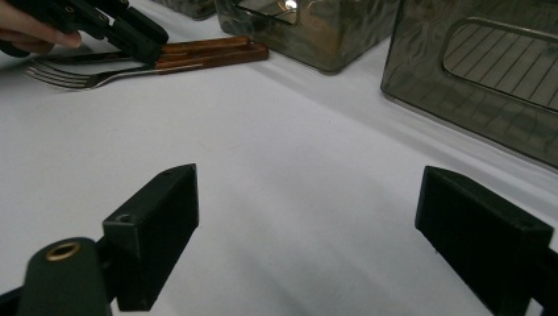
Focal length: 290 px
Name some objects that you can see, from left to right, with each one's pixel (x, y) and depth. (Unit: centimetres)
- knife with wooden handle: [178, 49]; 25.6 cm
- fork with wooden handle: [220, 52]; 24.9 cm
- transparent gray plastic bin: [327, 36]; 20.5 cm
- transparent gray plastic bin: [488, 69]; 20.1 cm

